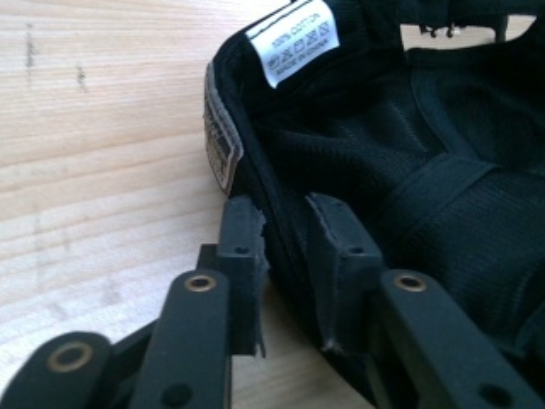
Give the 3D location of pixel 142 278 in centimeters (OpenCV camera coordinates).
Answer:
(-4.4, 2.5, 12.3)

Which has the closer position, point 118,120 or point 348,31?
point 348,31

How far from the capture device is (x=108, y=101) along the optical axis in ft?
0.511

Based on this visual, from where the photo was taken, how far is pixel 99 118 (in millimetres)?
150

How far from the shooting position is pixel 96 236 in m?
0.126

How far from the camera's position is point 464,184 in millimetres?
102

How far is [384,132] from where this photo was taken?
0.166 m

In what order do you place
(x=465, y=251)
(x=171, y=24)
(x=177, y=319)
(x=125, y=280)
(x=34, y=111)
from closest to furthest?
1. (x=177, y=319)
2. (x=465, y=251)
3. (x=125, y=280)
4. (x=34, y=111)
5. (x=171, y=24)

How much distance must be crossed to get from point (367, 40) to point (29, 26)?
15.7 centimetres

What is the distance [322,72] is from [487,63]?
11.5 centimetres

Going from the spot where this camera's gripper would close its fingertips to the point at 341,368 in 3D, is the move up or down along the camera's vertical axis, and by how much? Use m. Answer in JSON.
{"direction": "down", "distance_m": 0.032}

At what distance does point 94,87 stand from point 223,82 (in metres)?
0.097

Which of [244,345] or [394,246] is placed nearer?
[244,345]

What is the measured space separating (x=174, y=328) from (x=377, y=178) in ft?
0.232

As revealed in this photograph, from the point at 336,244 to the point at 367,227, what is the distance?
2.9cm

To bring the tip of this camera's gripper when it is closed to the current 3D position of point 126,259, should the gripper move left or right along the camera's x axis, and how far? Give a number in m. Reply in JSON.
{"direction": "left", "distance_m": 0.051}

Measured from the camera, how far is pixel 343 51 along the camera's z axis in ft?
0.380

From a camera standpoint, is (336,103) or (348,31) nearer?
(348,31)

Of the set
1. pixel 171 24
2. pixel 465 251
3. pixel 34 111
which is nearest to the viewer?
pixel 465 251

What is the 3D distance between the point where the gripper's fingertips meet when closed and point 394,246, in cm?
3.4

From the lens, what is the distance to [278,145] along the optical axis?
0.394 feet

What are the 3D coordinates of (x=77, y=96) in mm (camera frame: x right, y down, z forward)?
(-85, -47, 154)

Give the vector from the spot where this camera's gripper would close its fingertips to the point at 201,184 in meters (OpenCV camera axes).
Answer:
(-0.029, -0.015, 0.031)

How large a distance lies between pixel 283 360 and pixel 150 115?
0.112m

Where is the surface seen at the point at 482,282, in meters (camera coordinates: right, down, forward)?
(0.051, 0.019, 0.094)

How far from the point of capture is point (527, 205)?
0.101m

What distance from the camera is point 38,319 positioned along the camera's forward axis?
0.358 ft
